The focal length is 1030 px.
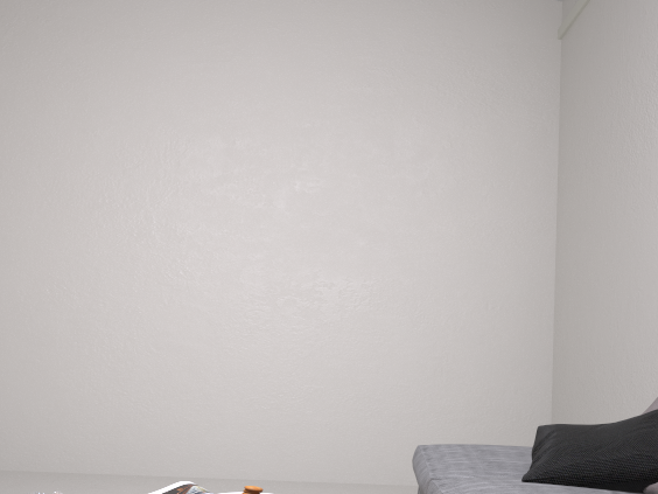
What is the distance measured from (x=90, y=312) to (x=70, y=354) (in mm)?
295

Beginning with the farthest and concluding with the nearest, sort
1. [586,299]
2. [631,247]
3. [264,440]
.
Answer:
[264,440]
[586,299]
[631,247]

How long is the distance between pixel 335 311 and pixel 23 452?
2.17m

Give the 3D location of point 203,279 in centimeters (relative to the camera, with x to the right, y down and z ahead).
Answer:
(-81, 21, 664)

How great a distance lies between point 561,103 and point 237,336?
2568 millimetres

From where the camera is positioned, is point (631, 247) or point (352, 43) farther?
point (352, 43)

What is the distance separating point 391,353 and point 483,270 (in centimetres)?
80

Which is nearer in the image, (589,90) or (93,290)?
(589,90)

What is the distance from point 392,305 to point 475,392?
2.53 feet

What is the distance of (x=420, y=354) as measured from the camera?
6.59 m

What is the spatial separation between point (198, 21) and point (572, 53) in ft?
7.85

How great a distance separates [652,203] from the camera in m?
4.71

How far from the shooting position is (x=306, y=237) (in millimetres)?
6670

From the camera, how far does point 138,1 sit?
683 centimetres

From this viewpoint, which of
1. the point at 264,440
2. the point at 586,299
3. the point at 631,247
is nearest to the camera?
the point at 631,247

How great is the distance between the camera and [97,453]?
651cm

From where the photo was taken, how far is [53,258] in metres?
6.65

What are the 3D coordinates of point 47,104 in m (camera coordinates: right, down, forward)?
(-1.82, -0.92, 6.76)

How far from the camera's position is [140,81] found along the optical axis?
22.2 feet

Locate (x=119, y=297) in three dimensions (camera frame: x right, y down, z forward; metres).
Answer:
(-1.34, 0.32, 6.62)

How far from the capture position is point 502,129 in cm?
675

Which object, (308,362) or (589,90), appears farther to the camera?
(308,362)

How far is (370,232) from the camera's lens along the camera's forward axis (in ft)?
21.9
